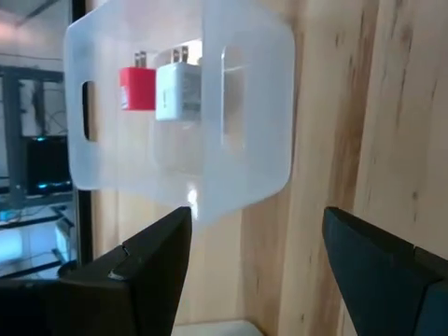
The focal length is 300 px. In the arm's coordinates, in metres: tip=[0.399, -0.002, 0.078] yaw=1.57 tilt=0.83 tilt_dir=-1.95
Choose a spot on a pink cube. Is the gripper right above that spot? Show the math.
Pink cube: at (135, 89)
Where the gripper would land: (364, 196)
Gap right in the picture: about -0.195 m
Gap up in the picture: about 0.082 m
Picture right, in the arm's axes = (cos(yaw), sin(yaw)) = (cos(1.57), sin(1.57)) = (0.001, 1.000)
Picture up, in the arm's axes = (-sin(yaw), cos(yaw)) = (-1.000, 0.001)
Move = gap right * picture right + gap up * picture up = -0.195 * (0.001, 1.000) + 0.082 * (-1.000, 0.001) = (-0.082, -0.195) m
Goal = tip + move = (0.399, -0.002) + (-0.082, -0.195) = (0.317, -0.197) m
Distance to move = sqrt((-0.082)^2 + (-0.195)^2) = 0.212 m
Lined up (within 0.02 m)? 0.212 >= 0.02, so no
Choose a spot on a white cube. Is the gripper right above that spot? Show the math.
White cube: at (178, 91)
Where the gripper would land: (364, 196)
Gap right in the picture: about -0.130 m
Gap up in the picture: about 0.071 m
Picture right, in the arm's axes = (cos(yaw), sin(yaw)) = (cos(1.57), sin(1.57)) = (0.001, 1.000)
Picture up, in the arm's axes = (-sin(yaw), cos(yaw)) = (-1.000, 0.001)
Move = gap right * picture right + gap up * picture up = -0.130 * (0.001, 1.000) + 0.071 * (-1.000, 0.001) = (-0.071, -0.130) m
Goal = tip + move = (0.399, -0.002) + (-0.071, -0.130) = (0.328, -0.132) m
Distance to move = sqrt((-0.071)^2 + (-0.130)^2) = 0.148 m
Lined up (within 0.02 m)? 0.148 >= 0.02, so no
